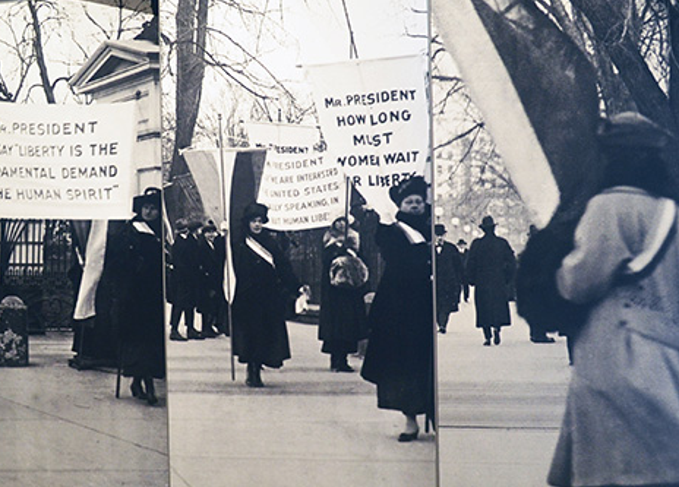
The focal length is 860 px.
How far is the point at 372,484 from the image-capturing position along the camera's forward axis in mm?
3236

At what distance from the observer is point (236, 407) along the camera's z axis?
3371mm

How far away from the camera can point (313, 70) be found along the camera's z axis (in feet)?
10.6

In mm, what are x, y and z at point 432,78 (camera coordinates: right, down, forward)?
(313, -559, 2917)

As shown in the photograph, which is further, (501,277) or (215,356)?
(215,356)

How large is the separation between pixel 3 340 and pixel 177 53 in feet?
5.37

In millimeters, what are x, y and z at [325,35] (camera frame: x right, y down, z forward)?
(-53, -775, 3198)

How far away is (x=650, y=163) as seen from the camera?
2.71m

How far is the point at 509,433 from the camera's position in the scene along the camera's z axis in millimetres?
2889

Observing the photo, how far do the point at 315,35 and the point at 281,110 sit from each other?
305mm

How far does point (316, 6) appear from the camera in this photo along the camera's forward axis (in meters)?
3.20

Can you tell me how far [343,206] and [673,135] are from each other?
116cm

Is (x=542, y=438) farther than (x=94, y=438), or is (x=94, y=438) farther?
(x=94, y=438)

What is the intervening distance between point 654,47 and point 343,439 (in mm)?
1744

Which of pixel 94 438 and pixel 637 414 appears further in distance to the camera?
pixel 94 438

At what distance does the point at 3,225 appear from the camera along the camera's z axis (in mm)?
3941

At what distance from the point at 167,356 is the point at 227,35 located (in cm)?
130

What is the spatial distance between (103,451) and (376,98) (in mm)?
2023

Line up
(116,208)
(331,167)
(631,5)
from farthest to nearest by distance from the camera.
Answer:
(116,208)
(331,167)
(631,5)

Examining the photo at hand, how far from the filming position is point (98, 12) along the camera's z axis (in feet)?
12.4

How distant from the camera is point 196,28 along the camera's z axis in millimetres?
3364

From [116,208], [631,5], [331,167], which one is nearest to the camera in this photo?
[631,5]

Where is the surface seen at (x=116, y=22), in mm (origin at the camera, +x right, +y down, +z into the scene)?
(-989, -980, 3762)
